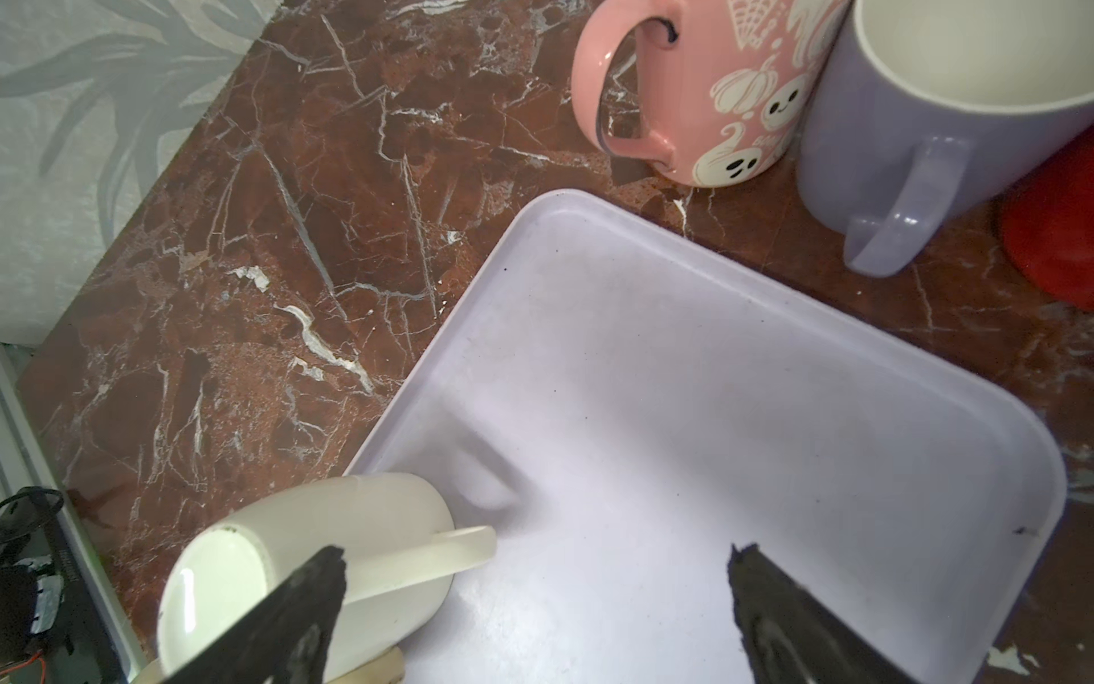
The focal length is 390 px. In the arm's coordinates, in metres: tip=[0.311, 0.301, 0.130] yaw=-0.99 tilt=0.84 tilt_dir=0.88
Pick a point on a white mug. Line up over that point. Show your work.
White mug: at (385, 516)
Spot straight below the gripper: (600, 521)
Error right in the picture ≈ -0.088 m
Error up in the picture ≈ 0.005 m
Picture right, in the arm's axes = (cos(yaw), sin(yaw)) = (cos(-0.99), sin(-0.99)) = (0.549, -0.836)
Picture up, in the arm's axes = (-sin(yaw), cos(yaw)) = (0.836, 0.549)
Move = error right × picture right + error up × picture up = -0.088 × (0.549, -0.836) + 0.005 × (0.836, 0.549) = (-0.044, 0.076) m
New position = tip + move = (0.311, 0.301) + (-0.044, 0.076) = (0.267, 0.377) m
Distance to move = √((-0.044)² + 0.076²) = 0.088 m
Lined up already (within 0.02 m)? 0.088 ≥ 0.02, so no
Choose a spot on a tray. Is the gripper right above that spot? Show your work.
Tray: at (640, 409)
Spot straight below the gripper: (600, 521)
Error right in the picture ≈ 0.026 m
Error up in the picture ≈ 0.052 m
Picture right, in the arm's axes = (cos(yaw), sin(yaw)) = (cos(-0.99), sin(-0.99)) = (0.549, -0.836)
Picture up, in the arm's axes = (-sin(yaw), cos(yaw)) = (0.836, 0.549)
Move = error right × picture right + error up × picture up = 0.026 × (0.549, -0.836) + 0.052 × (0.836, 0.549) = (0.058, 0.007) m
New position = tip + move = (0.311, 0.301) + (0.058, 0.007) = (0.369, 0.308) m
Distance to move = √(0.058² + 0.007²) = 0.058 m
Lined up (within 0.02 m)? 0.058 ≥ 0.02, so no
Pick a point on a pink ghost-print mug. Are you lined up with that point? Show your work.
Pink ghost-print mug: at (731, 58)
Spot straight below the gripper: (600, 521)
Error right in the picture ≈ 0.076 m
Error up in the picture ≈ 0.164 m
Picture right, in the arm's axes = (cos(yaw), sin(yaw)) = (cos(-0.99), sin(-0.99)) = (0.549, -0.836)
Picture up, in the arm's axes = (-sin(yaw), cos(yaw)) = (0.836, 0.549)
Move = error right × picture right + error up × picture up = 0.076 × (0.549, -0.836) + 0.164 × (0.836, 0.549) = (0.179, 0.027) m
New position = tip + move = (0.311, 0.301) + (0.179, 0.027) = (0.490, 0.328) m
Distance to move = √(0.179² + 0.027²) = 0.181 m
Lined up (within 0.02 m)? 0.181 ≥ 0.02, so no
